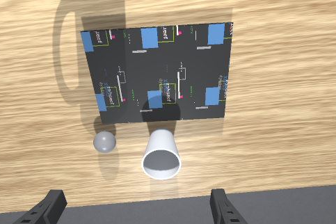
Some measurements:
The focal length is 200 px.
tool tip to the cup along axis: 22.8 centimeters
the ball forward offset from the gripper tips along the tool axis: 22.7 centimeters
the ball lateral side vs the fingertips: Left
